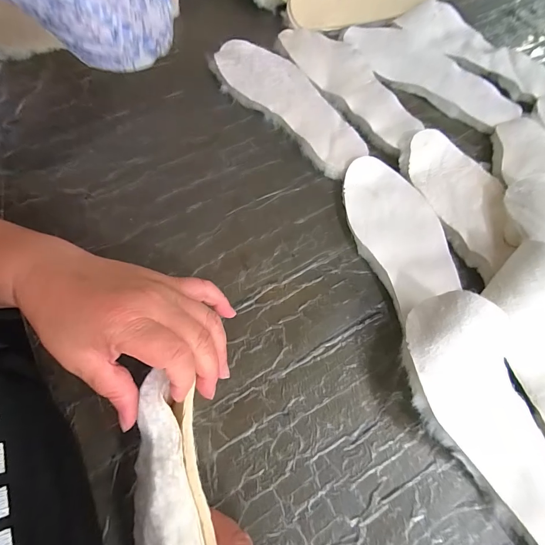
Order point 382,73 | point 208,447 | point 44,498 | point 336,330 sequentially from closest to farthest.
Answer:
point 44,498 → point 208,447 → point 336,330 → point 382,73

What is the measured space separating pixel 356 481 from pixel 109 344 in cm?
22.5

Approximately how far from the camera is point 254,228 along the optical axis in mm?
381

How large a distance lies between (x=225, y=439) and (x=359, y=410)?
121 mm

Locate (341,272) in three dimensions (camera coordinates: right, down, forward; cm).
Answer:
(7.5, 0.0, 36.2)

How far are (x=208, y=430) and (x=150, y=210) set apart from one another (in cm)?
24.5

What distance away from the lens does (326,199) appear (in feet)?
1.314

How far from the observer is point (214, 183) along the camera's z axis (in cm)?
40.5

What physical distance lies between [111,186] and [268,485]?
358 millimetres

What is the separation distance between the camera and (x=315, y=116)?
0.431 m

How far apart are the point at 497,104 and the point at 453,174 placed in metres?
0.153

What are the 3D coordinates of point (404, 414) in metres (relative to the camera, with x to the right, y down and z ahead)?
(0.119, 0.127, 0.300)

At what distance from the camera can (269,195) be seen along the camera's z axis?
0.402 m

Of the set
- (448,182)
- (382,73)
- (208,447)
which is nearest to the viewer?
(208,447)

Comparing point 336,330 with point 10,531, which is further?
point 336,330

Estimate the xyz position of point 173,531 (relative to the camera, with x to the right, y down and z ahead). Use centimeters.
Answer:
(-5.5, 14.3, 18.5)

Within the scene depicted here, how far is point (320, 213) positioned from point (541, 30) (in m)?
0.550

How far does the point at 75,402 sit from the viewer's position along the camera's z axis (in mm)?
291

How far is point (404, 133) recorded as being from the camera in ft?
1.404

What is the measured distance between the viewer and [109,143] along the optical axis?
0.429 metres

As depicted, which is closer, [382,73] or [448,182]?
[448,182]

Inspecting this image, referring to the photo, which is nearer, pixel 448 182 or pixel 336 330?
pixel 336 330

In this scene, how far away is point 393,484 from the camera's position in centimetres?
27.6
